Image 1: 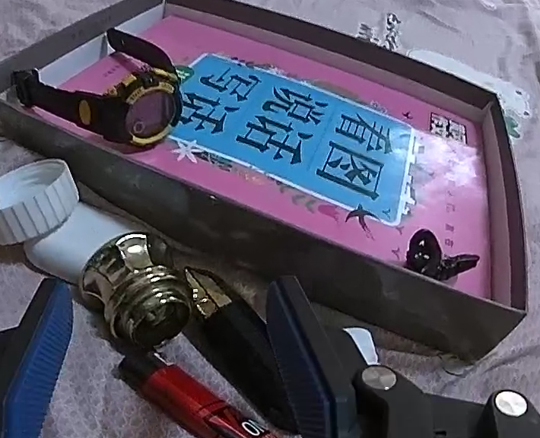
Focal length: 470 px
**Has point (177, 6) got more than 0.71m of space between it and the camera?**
nope

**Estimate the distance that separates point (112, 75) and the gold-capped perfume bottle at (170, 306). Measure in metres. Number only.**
0.19

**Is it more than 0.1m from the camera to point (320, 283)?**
yep

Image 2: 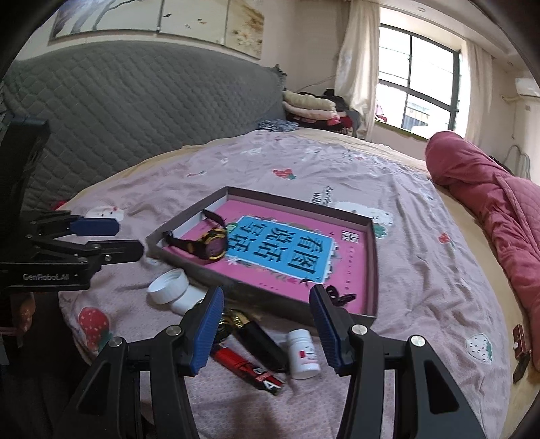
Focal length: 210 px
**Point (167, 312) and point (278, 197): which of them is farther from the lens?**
point (278, 197)

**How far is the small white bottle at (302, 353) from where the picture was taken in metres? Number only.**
0.16

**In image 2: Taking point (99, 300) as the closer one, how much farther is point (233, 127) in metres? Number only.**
0.93

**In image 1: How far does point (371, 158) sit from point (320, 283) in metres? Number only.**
0.11

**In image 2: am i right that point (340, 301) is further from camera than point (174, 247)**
nope

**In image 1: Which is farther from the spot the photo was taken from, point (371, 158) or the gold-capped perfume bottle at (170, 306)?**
point (371, 158)

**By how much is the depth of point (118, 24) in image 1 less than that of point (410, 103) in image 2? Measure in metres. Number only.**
1.91

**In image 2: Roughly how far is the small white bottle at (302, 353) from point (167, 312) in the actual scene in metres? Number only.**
0.16

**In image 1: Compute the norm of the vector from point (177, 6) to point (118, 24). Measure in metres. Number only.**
0.07

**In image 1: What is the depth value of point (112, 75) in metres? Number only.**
0.29

